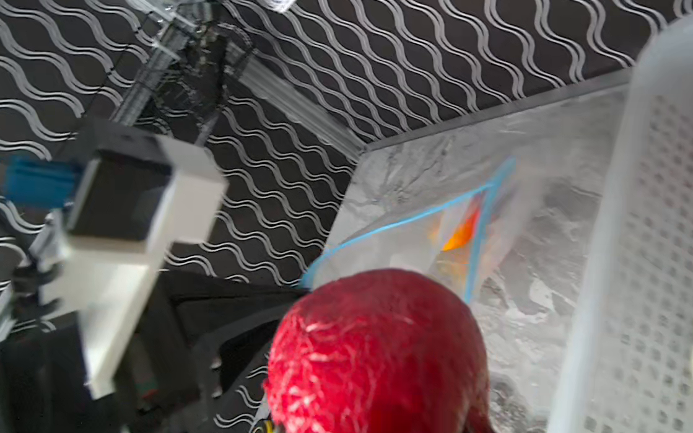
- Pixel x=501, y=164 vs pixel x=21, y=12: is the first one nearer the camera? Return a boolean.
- true
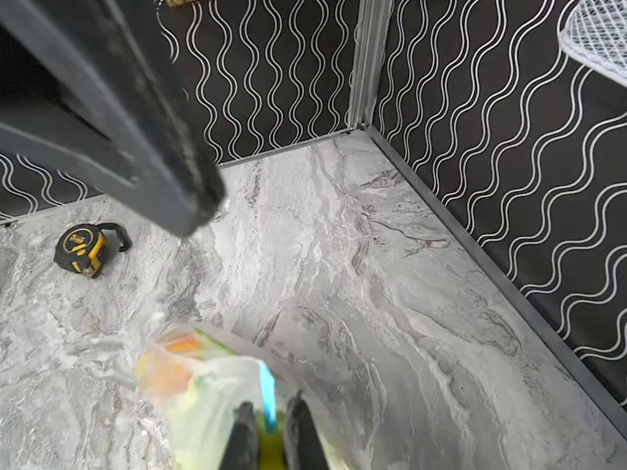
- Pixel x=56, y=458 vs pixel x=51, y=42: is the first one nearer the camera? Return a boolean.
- false
